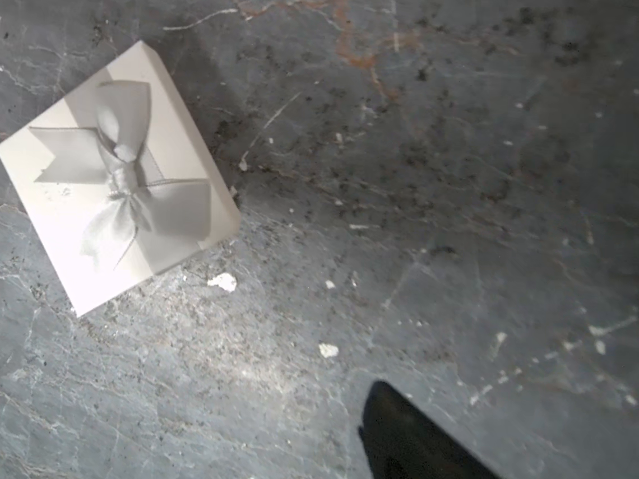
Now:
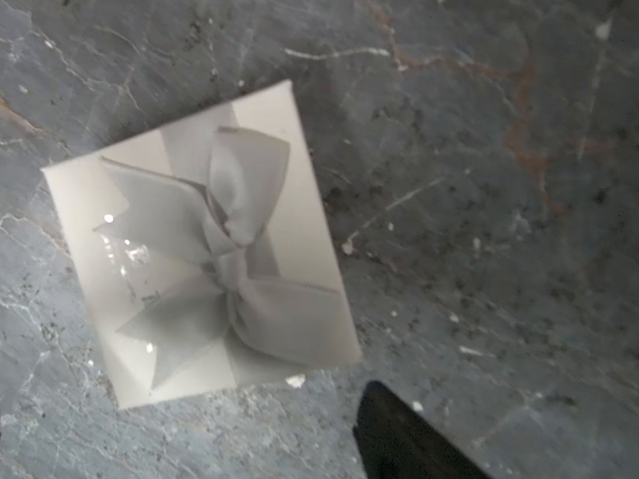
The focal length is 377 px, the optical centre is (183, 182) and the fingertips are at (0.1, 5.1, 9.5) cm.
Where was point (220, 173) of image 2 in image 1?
[102, 115]
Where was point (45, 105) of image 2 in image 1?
[4, 114]
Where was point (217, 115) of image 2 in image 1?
[98, 77]
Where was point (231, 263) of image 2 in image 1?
[123, 175]
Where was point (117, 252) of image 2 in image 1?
[53, 196]
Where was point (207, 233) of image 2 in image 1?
[104, 160]
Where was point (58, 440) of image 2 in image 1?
[60, 383]
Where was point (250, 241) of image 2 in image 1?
[134, 157]
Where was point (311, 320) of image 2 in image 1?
[189, 204]
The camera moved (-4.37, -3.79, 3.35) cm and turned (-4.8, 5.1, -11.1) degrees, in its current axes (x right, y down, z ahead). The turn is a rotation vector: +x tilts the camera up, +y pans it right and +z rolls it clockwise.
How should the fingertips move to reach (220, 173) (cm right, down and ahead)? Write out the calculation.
Same point in image 1: (102, 115)
Lens distortion: small
Corrected for the turn = (102, 115) rotated by (4.8, -5.1, 11.1) degrees = (83, 62)
Shift in x = 83 - 220 = -137 px
Pixels from centre = 83 - 183 = -100 px
Depth = (focal length · move right - pixels from centre · move ahead) / shift = (377 · (-4.37) - (-100) · 3.35) / (-137) = (-1647.49 - (-335)) / (-137) = -1312.49 / (-137) = 9.6 cm
Right of the camera = (x - centre x) · depth / focal length = (220 - 183) · 9.6 / 377 = 0.9 cm
Down from the camera = (y - centre y) · depth / focal length = (173 - 182) · 9.6 / 377 = -0.2 cm
From the fingertips = (right, down, depth) - fingertips = (0.9, -0.2, 9.6) - (0.1, 5.1, 9.5) = (0.8, -5.3, 0.1) cm
Would the fingertips close on that exact spot? no
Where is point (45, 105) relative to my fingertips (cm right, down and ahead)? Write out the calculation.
Same point in image 1: (4, 114)
Lens distortion: small
Corrected for the turn = (4, 114) rotated by (4.8, -5.1, 11.1) degrees = (-23, 38)
Shift in x = -23 - 45 = -68 px
Pixels from centre = -23 - 183 = -206 px
Depth = (focal length · move right - pixels from centre · move ahead) / shift = (377 · (-4.37) - (-206) · 3.35) / (-68) = (-1647.49 - (-690.1)) / (-68) = -957.39 / (-68) = 14.1 cm
Right of the camera ≈ -5.2 cm
Down from the camera ≈ -2.7 cm
From the fingertips = (right, down, depth) - fingertips = (-5.2, -2.7, 14.1) - (0.1, 5.1, 9.5) = (-5.3, -7.8, 4.6) cm
Would the fingertips close on that exact spot? no
